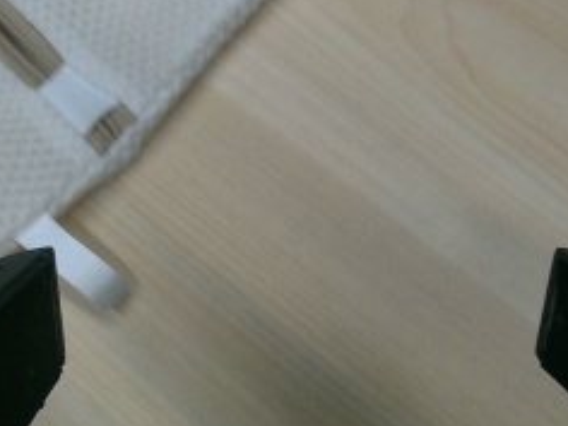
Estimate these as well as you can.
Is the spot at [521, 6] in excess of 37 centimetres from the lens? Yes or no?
no
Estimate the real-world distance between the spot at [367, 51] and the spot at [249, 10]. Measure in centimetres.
About 4.0 centimetres.
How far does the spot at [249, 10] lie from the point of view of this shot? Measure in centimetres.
17.0 centimetres, roughly.
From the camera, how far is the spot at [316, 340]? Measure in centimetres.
It's about 14.3 centimetres away.
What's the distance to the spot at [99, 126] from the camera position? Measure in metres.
0.159 metres.
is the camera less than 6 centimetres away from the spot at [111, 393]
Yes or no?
no
